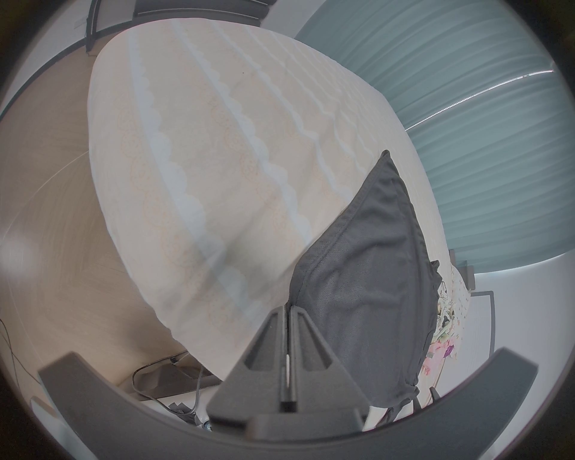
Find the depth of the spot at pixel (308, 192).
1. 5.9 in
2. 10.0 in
1. 5.9 in
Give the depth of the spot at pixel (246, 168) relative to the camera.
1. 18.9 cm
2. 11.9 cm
2. 11.9 cm
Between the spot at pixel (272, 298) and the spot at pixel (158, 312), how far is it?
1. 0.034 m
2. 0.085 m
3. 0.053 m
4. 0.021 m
2. 0.085 m
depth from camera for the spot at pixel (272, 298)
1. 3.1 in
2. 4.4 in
2. 4.4 in
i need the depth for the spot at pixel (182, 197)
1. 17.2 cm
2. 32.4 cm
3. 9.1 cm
3. 9.1 cm
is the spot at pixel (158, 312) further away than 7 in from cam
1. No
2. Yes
1. No
